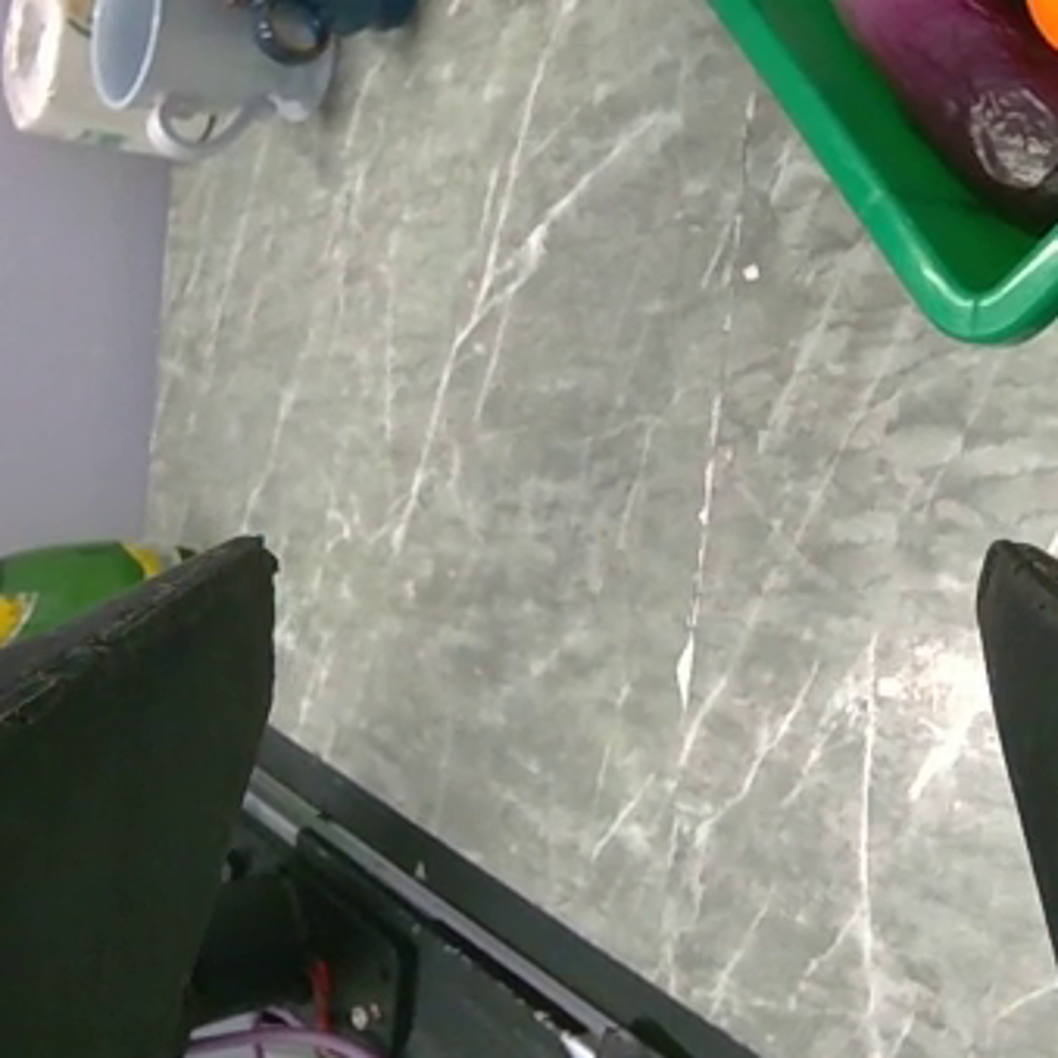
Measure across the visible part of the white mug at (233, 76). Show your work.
Actual size ≈ 11.2 cm
Endpoints: (95, 10), (309, 113)
Size in the image = √((309 - 95)² + (113 - 10)²) = 237 px
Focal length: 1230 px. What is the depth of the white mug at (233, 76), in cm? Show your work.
Distance from the camera = focal length · actual size / size in the image = 1230 · 11.2 / 237 = 58.1 cm
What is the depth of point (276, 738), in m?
0.655
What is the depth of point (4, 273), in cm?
74.9
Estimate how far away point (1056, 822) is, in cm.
11.9
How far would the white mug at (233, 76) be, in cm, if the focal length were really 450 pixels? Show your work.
Distance from the camera = focal length · actual size / size in the image = 450 · 11.2 / 237 = 21.3 cm
